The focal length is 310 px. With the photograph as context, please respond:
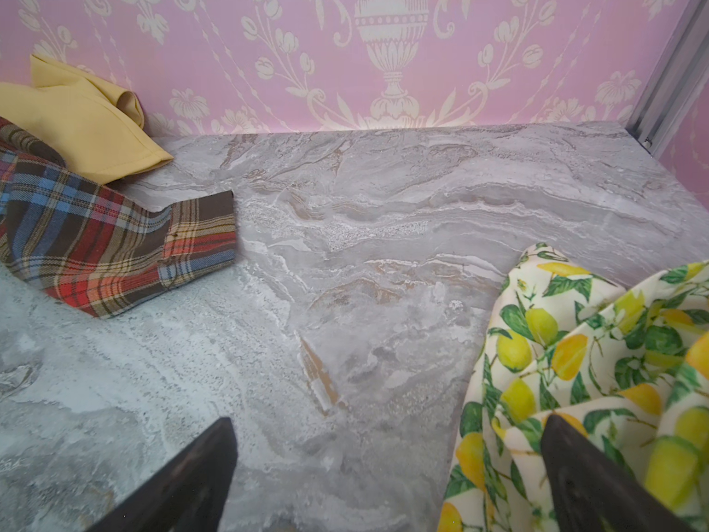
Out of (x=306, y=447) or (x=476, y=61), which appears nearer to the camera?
(x=306, y=447)

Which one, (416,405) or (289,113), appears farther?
(289,113)

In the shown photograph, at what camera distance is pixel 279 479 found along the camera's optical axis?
16.4 centimetres

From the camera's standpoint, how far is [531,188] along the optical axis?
0.283m

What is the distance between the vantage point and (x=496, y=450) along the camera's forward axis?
0.439ft

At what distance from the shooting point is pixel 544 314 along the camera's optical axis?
0.172 meters

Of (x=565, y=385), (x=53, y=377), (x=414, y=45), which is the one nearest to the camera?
(x=565, y=385)

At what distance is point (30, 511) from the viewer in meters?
0.174

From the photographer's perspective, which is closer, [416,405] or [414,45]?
[416,405]

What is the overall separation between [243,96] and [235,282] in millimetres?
279

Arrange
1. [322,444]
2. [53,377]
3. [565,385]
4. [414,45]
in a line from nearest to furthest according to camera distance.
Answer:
[565,385], [322,444], [53,377], [414,45]

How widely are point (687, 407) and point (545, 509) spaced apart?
0.199 feet

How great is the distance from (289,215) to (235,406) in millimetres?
162

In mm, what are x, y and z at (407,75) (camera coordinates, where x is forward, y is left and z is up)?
(369, -66, 219)

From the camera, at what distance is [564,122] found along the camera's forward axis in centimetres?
35.2

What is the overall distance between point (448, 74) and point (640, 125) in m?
0.252

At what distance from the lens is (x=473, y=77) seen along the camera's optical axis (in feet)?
1.178

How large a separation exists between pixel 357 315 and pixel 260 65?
332mm

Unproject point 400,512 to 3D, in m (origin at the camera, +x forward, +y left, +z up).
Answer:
(0.147, -0.022, -0.108)

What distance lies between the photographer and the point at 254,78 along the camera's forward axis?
0.399m

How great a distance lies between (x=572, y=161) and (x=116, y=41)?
0.539 m

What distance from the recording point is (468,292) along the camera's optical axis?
8.60 inches

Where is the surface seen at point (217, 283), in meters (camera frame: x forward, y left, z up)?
(0.255, 0.105, -0.012)
